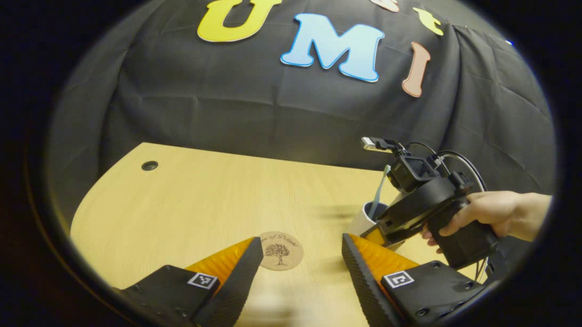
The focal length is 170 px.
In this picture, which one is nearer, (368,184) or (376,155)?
(368,184)

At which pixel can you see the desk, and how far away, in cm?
(202, 200), 34.5 cm

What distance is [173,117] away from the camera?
2.119ft

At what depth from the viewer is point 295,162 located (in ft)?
2.04

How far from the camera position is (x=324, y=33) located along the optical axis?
1.703ft

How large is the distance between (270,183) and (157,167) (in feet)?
1.17

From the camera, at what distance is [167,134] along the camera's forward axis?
0.68 metres

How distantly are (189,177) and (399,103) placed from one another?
91.8cm

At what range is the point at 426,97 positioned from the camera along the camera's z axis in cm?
62.6

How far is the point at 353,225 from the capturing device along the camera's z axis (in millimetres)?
300

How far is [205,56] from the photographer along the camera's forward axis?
0.54m

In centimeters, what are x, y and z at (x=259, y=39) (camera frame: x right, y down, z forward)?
(-14.7, -59.3, 53.4)

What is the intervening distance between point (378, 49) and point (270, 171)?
76.7 cm

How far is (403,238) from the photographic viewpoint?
0.19 m

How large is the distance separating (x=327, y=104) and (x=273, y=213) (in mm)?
546

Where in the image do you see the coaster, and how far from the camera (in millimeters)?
[280, 251], 273 millimeters

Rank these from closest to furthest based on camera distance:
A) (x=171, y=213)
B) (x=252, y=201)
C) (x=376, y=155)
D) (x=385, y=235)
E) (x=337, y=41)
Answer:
(x=385, y=235), (x=171, y=213), (x=252, y=201), (x=337, y=41), (x=376, y=155)

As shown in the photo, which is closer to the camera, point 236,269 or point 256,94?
point 236,269

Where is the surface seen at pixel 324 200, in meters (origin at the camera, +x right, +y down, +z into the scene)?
(0.090, 0.115, 0.450)
